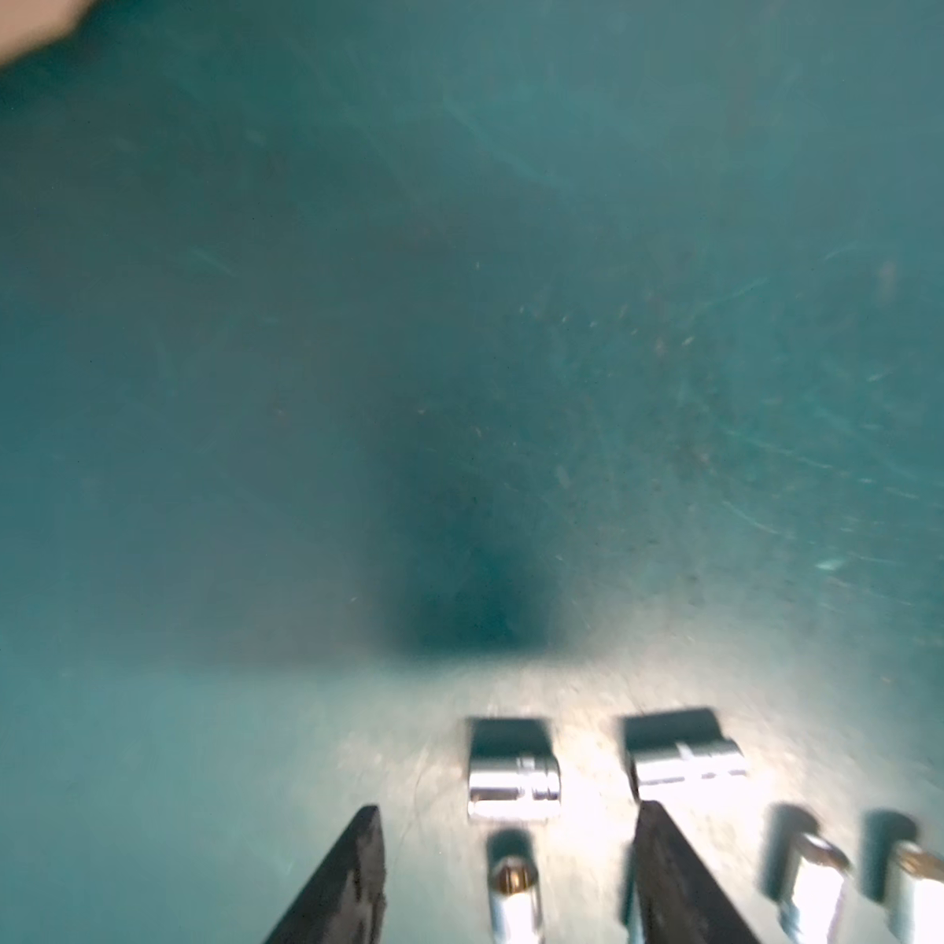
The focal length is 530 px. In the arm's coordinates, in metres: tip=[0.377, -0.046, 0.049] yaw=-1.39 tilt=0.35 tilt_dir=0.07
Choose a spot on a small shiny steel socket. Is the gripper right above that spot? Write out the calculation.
Small shiny steel socket: pixel (920, 876)
Where the gripper would land: (507, 694)
Error right in the picture ≈ 0.101 m
Error up in the picture ≈ -0.044 m
Picture right, in the arm's axes = (cos(yaw), sin(yaw)) = (cos(-1.39), sin(-1.39)) = (0.180, -0.984)
Picture up, in the arm's axes = (-sin(yaw), cos(yaw)) = (0.984, 0.180)
Move = error right · picture right + error up · picture up = 0.101 · (0.180, -0.984) + (-0.044) · (0.984, 0.180) = (-0.025, -0.107) m
New position = tip + move = (0.377, -0.046) + (-0.025, -0.107) = (0.352, -0.153) m
Distance to move = √((-0.025)² + (-0.107)²) = 0.110 m
Lined up (within 0.02 m)? 0.110 ≥ 0.02, so no
